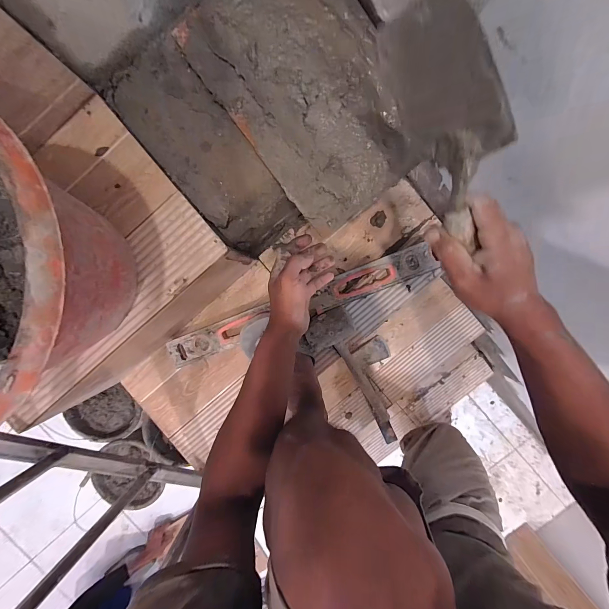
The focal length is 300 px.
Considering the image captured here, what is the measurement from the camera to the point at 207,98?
40.7 centimetres

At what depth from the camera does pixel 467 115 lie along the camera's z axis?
0.245 meters

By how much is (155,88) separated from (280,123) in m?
0.183

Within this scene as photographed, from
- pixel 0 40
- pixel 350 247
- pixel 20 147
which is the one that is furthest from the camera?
pixel 350 247

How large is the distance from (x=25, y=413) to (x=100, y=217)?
30.1cm

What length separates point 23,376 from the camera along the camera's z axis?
8.42 inches

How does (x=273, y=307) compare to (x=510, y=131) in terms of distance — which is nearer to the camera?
(x=510, y=131)

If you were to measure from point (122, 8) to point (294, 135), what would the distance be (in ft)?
0.783

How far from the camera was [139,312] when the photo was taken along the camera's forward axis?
0.403 meters

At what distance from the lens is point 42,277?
0.681 feet

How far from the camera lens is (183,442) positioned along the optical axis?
0.647m

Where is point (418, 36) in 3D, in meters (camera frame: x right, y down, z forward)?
(0.081, -0.191, 0.213)

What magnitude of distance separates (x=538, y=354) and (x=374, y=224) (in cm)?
38.0

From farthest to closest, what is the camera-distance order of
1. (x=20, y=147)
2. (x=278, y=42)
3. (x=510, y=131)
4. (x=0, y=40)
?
(x=278, y=42) > (x=0, y=40) > (x=510, y=131) > (x=20, y=147)

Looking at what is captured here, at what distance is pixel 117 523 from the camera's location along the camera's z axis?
55.17 inches

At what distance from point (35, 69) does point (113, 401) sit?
1122 mm

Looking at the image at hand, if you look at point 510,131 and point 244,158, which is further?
point 244,158

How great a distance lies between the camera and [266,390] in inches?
15.98

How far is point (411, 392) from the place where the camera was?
42.25 inches

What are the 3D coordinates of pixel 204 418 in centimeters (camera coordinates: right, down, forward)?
(-21.3, 24.3, 63.9)

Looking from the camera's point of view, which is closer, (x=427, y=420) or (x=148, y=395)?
(x=148, y=395)

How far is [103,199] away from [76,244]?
155 millimetres

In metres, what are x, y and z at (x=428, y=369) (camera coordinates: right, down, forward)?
(0.354, 0.185, 0.854)
